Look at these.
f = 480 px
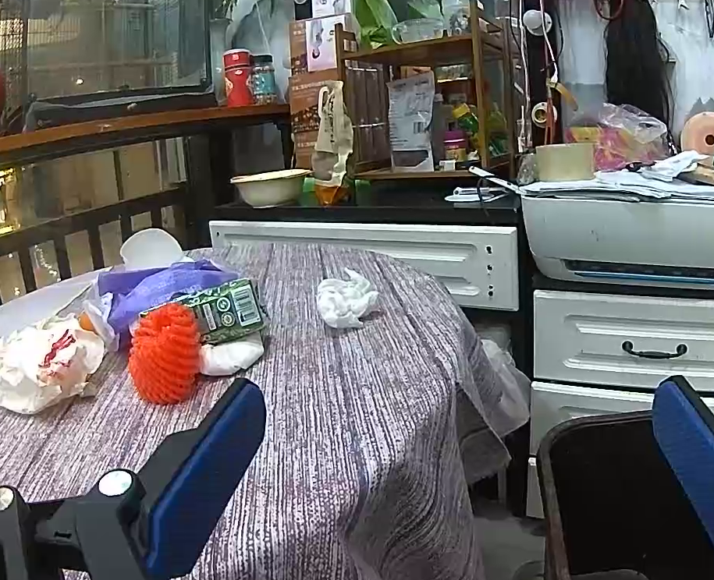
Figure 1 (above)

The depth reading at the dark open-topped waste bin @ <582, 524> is 55 cm.
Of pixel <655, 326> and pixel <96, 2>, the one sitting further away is pixel <96, 2>.
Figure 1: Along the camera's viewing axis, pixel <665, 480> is 48 cm out.
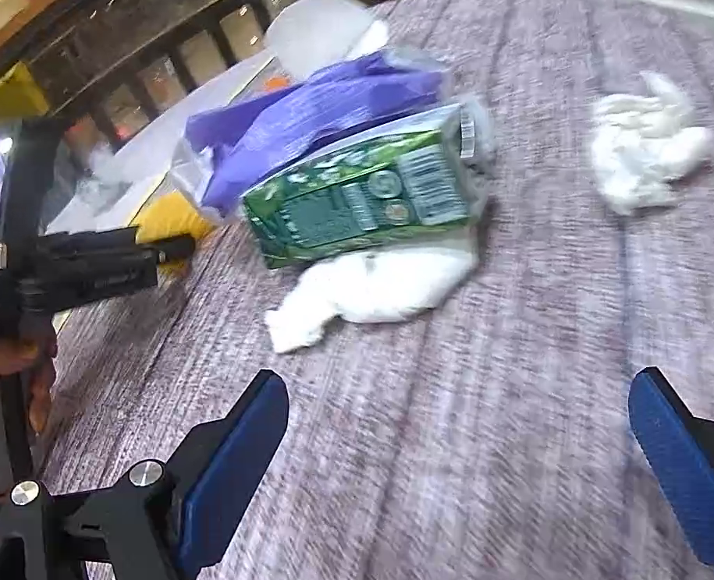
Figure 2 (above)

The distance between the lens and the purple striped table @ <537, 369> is 17 cm.
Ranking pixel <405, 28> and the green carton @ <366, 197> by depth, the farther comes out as pixel <405, 28>.
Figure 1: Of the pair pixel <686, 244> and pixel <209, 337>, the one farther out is pixel <686, 244>.
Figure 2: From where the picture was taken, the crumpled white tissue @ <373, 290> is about 21 cm away.
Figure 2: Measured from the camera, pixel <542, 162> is 25 cm away.
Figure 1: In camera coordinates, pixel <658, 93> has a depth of 81 cm.
